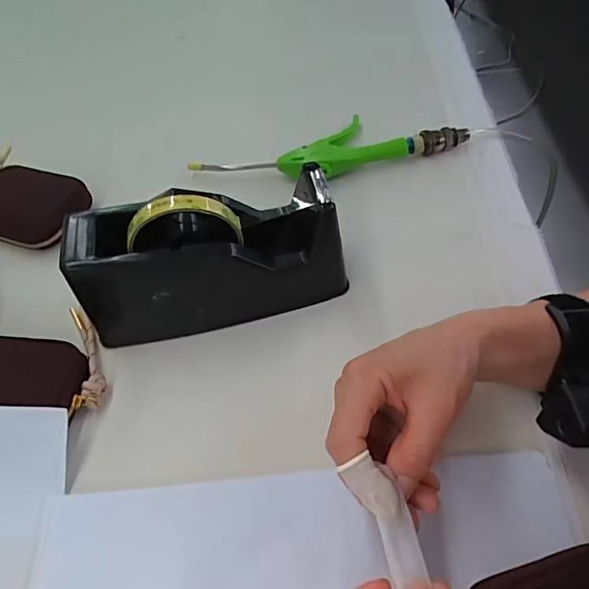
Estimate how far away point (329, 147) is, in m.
0.482
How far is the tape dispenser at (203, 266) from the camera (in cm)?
36.9
